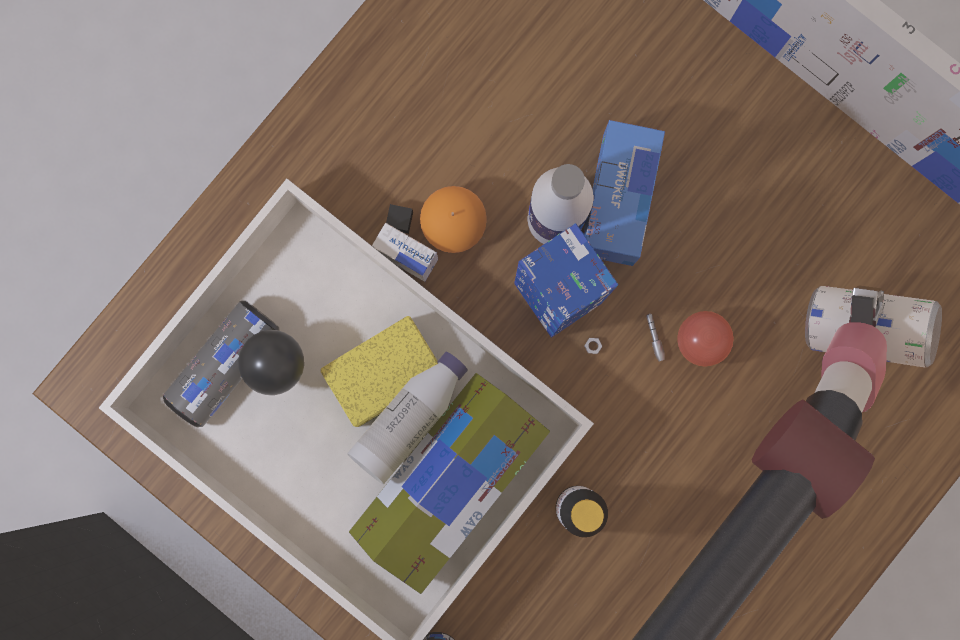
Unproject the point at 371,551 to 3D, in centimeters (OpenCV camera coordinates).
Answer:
(-10.7, 22.9, 139.4)

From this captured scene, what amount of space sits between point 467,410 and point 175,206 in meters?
1.133

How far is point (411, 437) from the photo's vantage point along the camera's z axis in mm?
1407

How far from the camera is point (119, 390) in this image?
56.01 inches

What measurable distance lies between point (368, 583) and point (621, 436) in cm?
30.8

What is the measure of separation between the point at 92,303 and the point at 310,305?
1004mm

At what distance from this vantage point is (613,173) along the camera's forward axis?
1.440 meters

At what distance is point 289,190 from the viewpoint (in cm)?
143.9

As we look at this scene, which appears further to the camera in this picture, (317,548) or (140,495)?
(140,495)

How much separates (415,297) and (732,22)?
0.455 m

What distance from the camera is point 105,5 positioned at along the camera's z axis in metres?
2.427

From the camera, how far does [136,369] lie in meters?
1.424

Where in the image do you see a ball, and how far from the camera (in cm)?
(271,362), 139.9 cm

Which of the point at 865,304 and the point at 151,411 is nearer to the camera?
the point at 865,304

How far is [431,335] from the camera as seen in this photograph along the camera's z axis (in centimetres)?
149.8

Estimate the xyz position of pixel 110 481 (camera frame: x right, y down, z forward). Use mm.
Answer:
(-620, 271, 2362)

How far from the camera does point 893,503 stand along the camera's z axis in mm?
1486

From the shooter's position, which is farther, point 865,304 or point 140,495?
point 140,495
